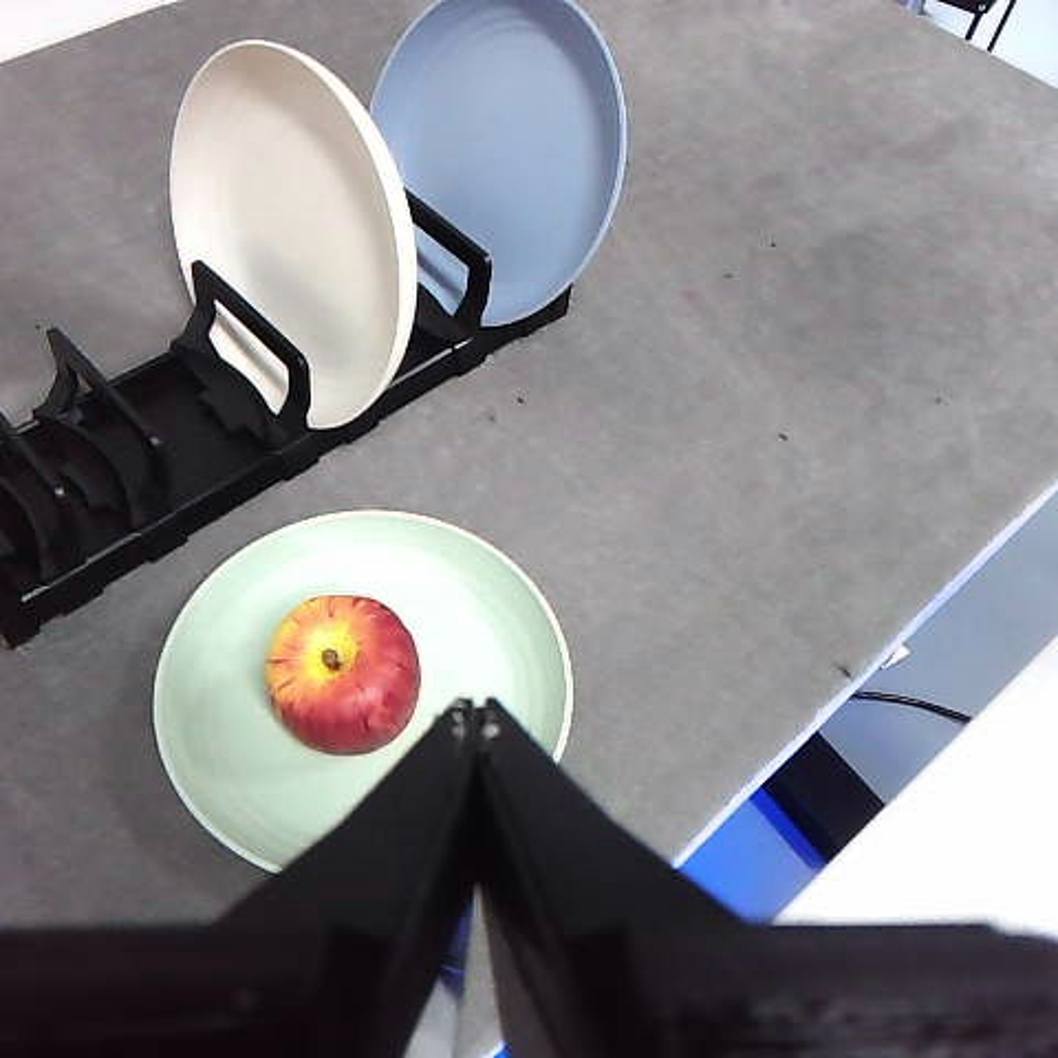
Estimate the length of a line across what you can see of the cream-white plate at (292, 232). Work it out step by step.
True span ≈ 19.9 cm
Edges: (239, 43), (348, 423)
Span in pixels = √((348 − 239)² + (423 − 43)²) = 395 px
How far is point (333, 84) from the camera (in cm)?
48.1
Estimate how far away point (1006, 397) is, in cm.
65.6
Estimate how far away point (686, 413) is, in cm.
63.3
